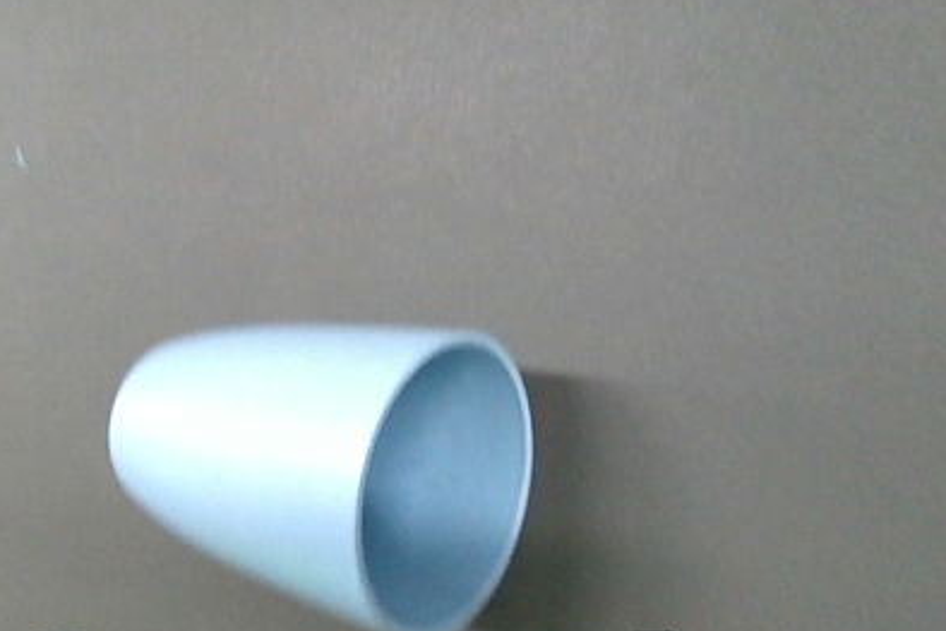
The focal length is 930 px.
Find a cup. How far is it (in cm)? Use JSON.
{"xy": [346, 464], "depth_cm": 20.6}
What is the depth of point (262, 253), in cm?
31.7
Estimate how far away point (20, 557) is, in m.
0.375
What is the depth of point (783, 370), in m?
0.237
